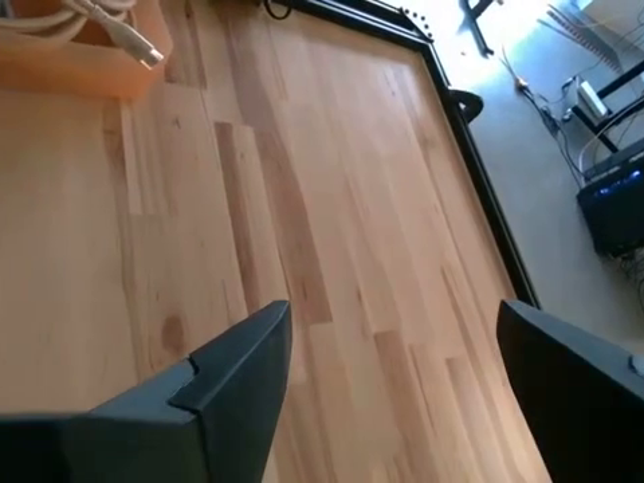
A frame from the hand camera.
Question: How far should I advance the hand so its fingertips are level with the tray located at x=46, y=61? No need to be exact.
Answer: 11 in

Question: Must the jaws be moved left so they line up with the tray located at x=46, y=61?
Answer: Yes

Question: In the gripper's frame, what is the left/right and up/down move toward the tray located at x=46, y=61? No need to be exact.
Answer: 10 in to the left and 3 in up

